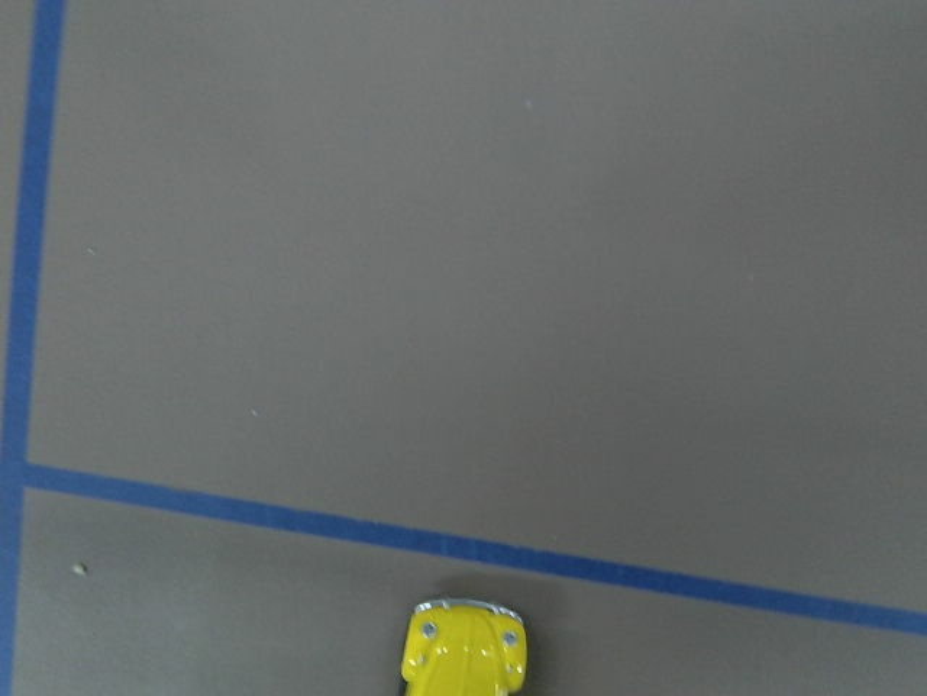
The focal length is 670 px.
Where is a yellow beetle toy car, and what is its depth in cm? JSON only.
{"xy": [465, 644], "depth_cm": 25.8}
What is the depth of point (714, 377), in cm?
26.0
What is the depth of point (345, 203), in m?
0.24
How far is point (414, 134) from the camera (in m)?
0.24
